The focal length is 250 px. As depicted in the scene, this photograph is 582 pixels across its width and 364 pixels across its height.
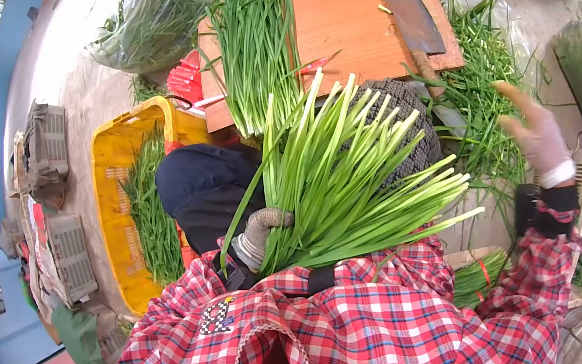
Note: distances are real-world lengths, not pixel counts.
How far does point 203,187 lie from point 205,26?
1.474ft

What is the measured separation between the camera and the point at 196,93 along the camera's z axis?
79.0cm

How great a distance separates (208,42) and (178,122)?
22.5 centimetres

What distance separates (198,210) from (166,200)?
0.079 m

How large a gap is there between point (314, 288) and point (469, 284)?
0.675m

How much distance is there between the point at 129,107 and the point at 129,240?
73.5 centimetres

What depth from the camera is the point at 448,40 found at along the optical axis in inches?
15.75

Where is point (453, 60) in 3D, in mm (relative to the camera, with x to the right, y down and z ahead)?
(331, -257, 406)

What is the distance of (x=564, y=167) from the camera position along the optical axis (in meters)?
0.155

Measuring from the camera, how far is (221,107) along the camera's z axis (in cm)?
56.7

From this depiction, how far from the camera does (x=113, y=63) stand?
78.3 centimetres

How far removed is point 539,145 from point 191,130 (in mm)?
757

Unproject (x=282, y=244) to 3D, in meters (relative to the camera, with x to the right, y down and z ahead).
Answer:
(-0.012, 0.082, 0.325)

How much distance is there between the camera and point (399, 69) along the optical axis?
444 mm

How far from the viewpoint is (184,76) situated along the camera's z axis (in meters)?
0.777

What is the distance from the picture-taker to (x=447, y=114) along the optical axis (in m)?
0.494

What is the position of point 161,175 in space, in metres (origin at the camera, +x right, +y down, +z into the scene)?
(-0.261, -0.010, 0.458)

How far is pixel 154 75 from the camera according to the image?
1.033 metres
